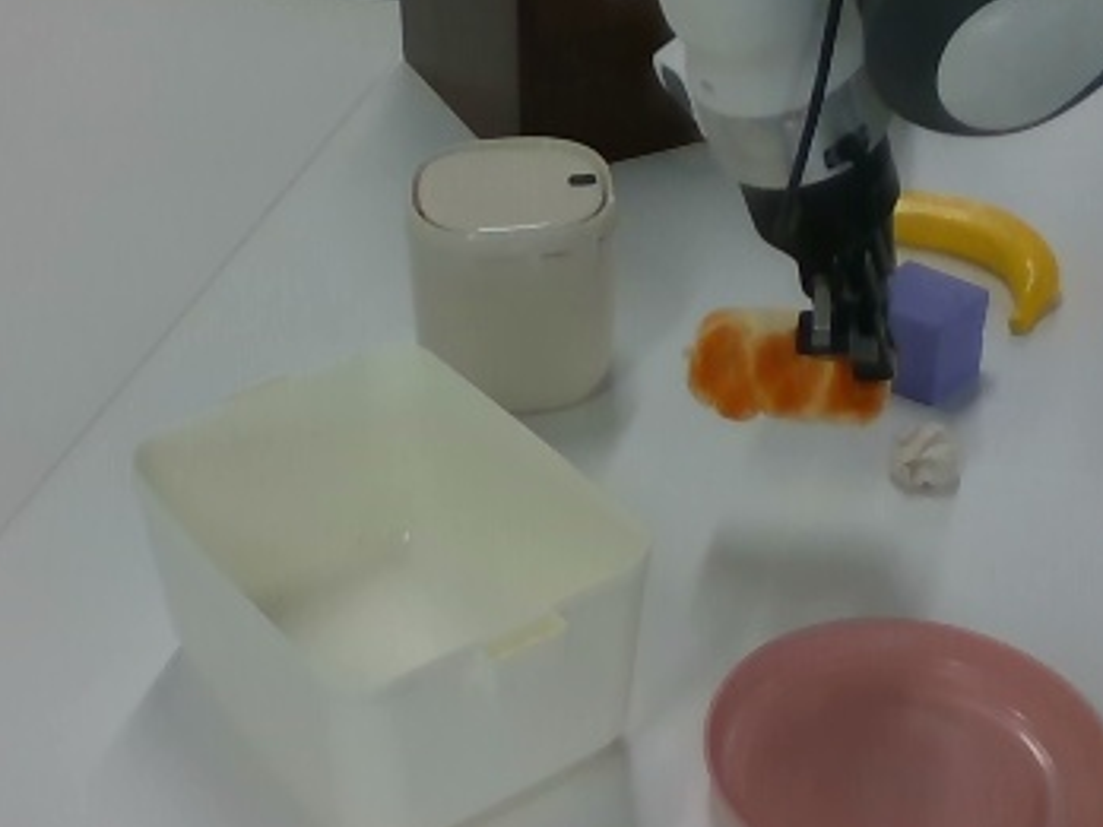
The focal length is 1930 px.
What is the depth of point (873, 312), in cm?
100.7
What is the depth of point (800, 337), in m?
0.976
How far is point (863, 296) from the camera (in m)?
1.009
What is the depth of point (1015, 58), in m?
0.753
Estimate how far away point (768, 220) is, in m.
0.954
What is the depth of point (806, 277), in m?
0.971
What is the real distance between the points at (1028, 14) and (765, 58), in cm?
14.1
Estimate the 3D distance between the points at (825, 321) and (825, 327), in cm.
0.3
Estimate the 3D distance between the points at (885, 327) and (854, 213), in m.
0.130
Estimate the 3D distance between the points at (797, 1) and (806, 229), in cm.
14.1
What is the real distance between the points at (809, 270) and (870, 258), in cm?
3.6
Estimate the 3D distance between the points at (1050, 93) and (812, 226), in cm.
18.6
